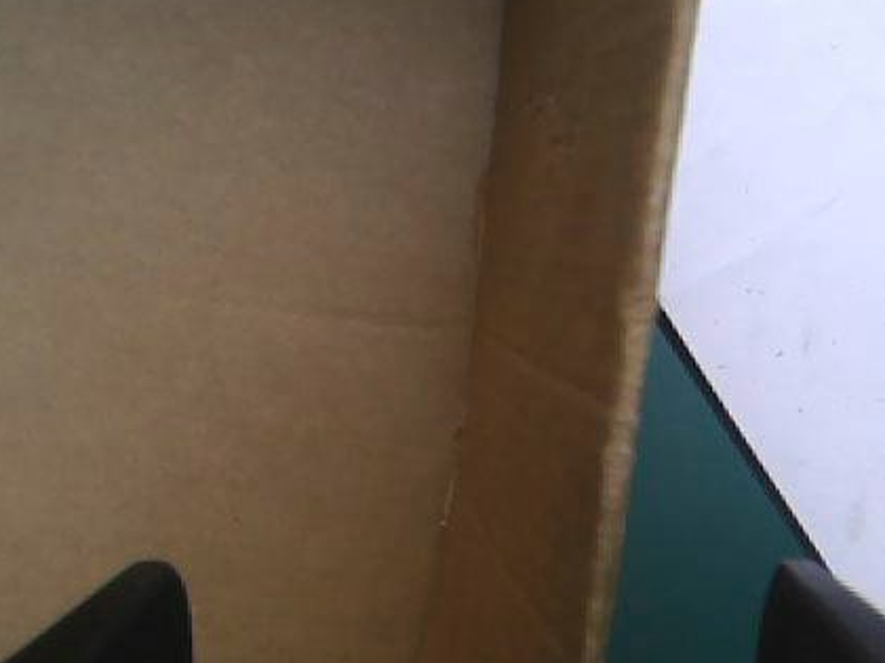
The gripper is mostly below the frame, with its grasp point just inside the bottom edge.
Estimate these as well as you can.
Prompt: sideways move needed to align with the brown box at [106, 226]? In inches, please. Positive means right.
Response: -3

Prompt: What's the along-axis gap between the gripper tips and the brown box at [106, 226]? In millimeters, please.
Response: 92

